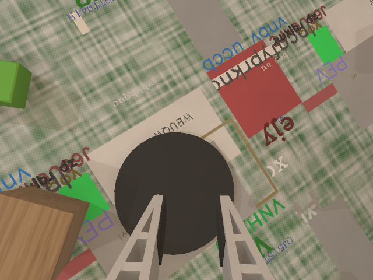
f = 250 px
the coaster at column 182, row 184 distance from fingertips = 3.0 inches
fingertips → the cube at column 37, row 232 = 3.6 inches
